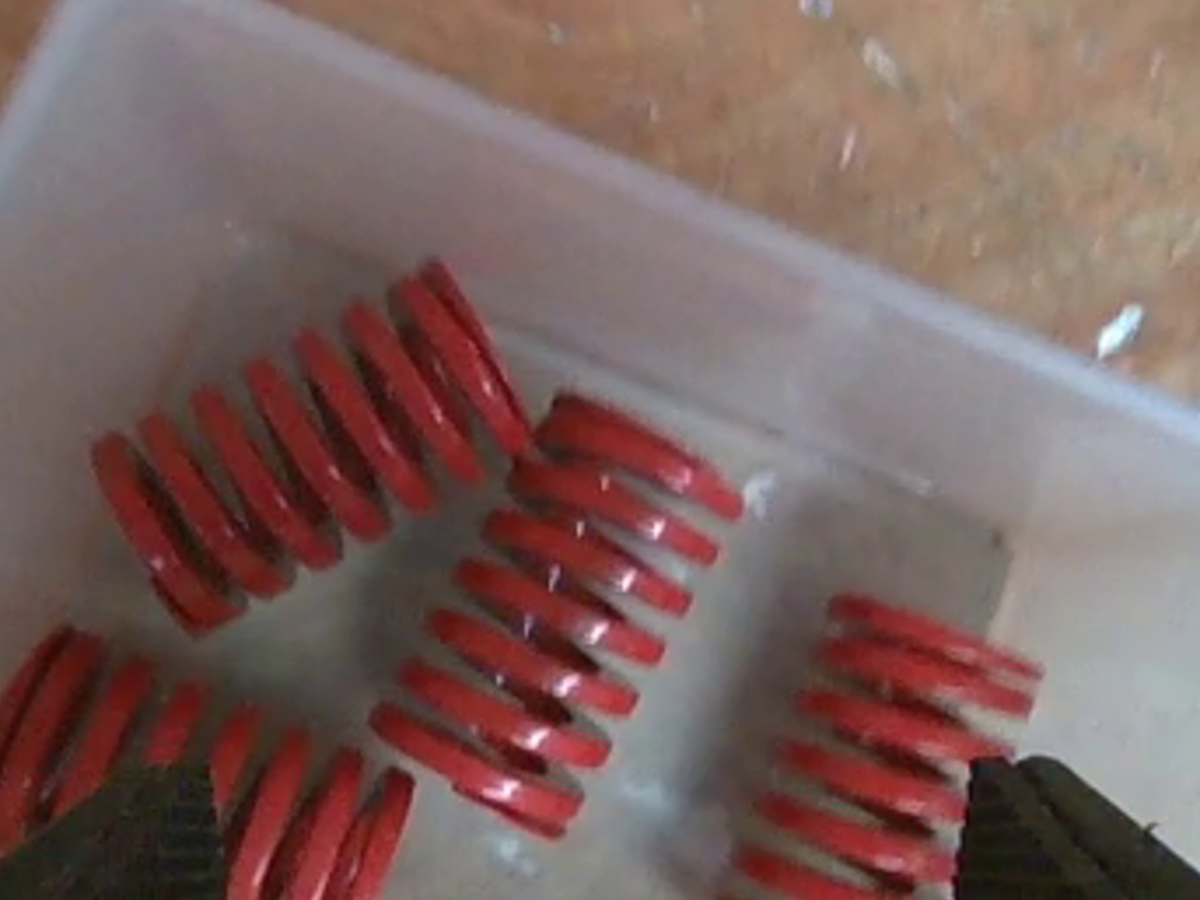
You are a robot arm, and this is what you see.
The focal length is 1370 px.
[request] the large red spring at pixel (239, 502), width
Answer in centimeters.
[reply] 2.6 centimeters
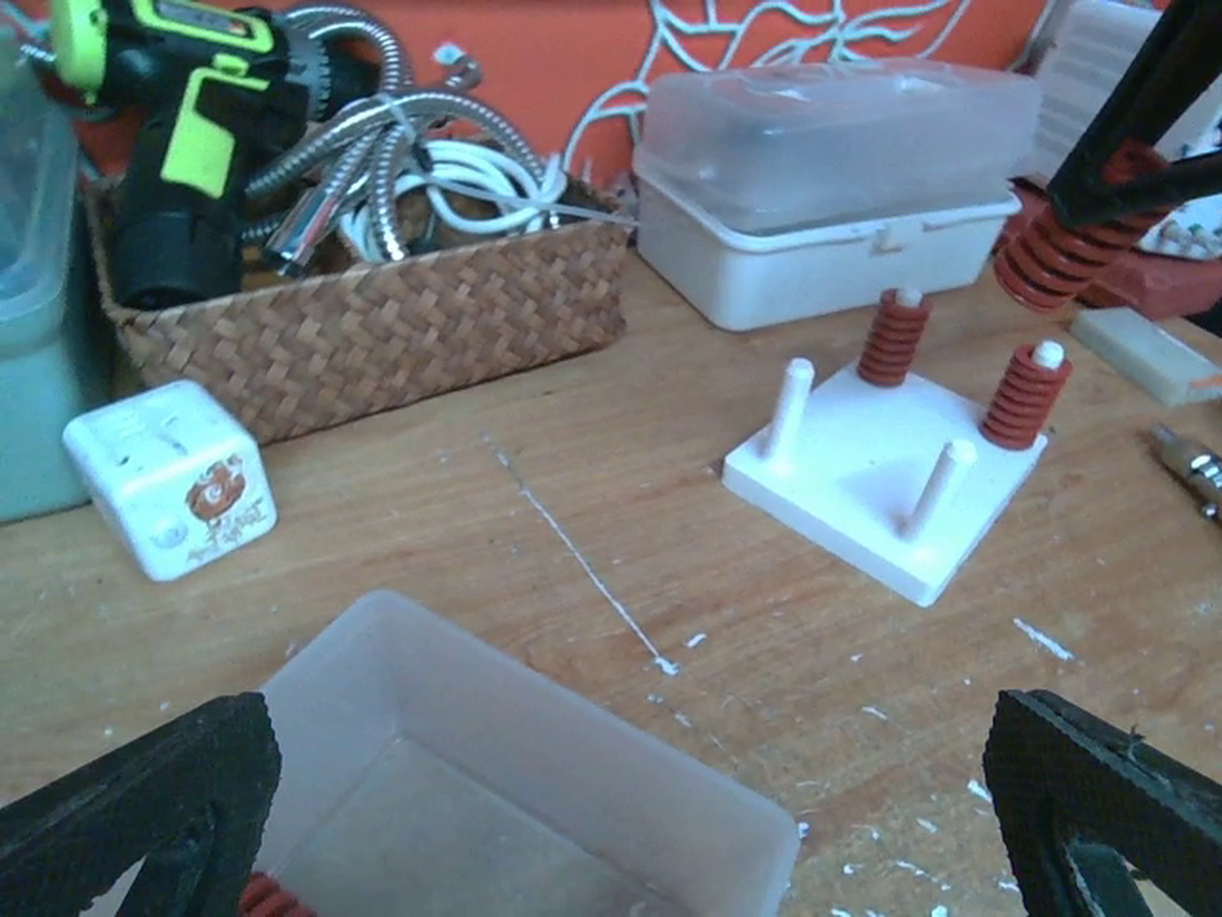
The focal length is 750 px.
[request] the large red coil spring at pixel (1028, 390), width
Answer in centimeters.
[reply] 2.9 centimeters
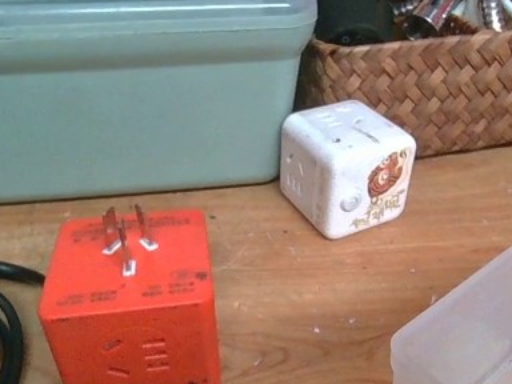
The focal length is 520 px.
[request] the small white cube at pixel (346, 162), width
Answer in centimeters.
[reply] 7.6 centimeters
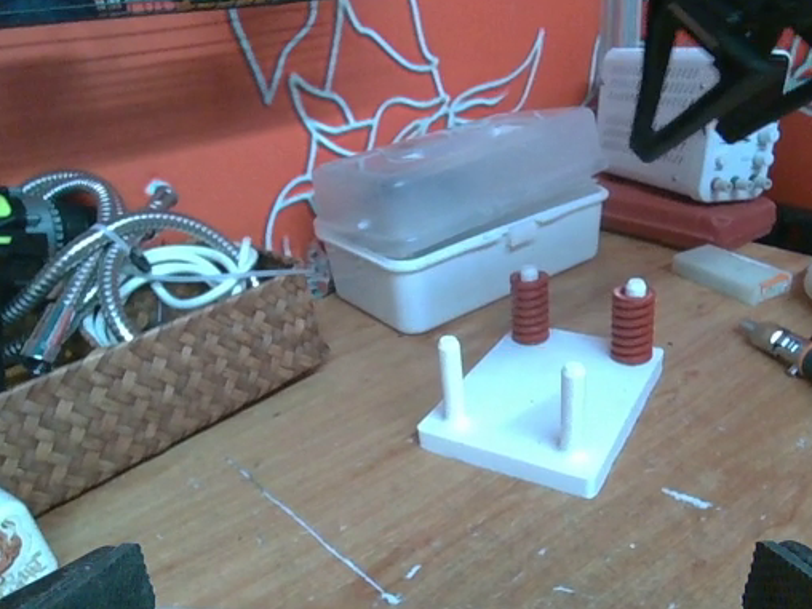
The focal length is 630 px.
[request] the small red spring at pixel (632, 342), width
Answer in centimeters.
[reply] 2.8 centimeters
